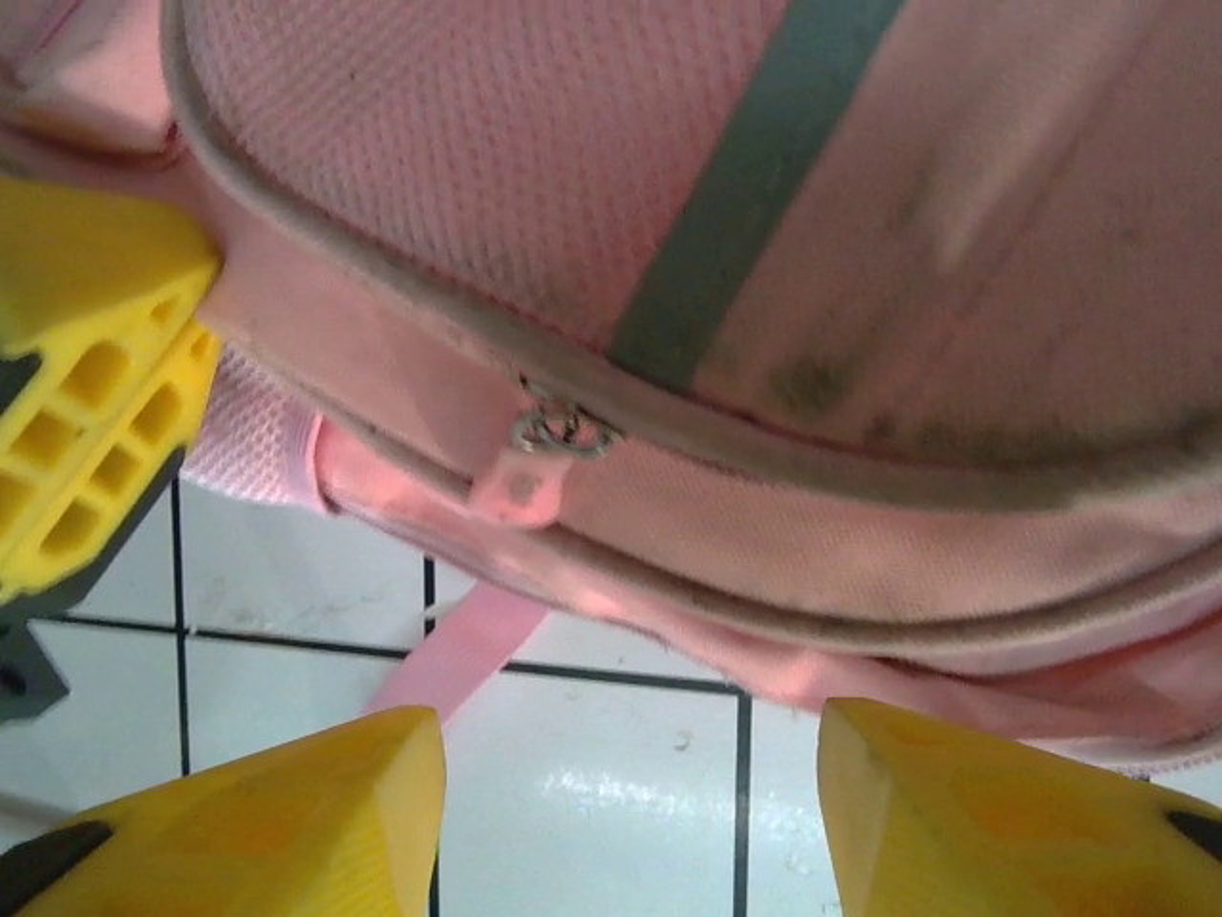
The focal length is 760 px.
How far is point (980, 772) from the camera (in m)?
0.070
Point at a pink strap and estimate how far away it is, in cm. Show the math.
Position in the image: (478, 639)
Edge pixels: (430, 635), (481, 684)
Size in pixels = sqrt((481 - 430)^2 + (684 - 635)^2) = 71 px
Real size ≈ 2.2 cm
Depth = focal length * real size / size in pixels = 760 * 2.2 / 71 = 23.5 cm
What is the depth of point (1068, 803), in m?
0.066
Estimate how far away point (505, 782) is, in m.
0.237
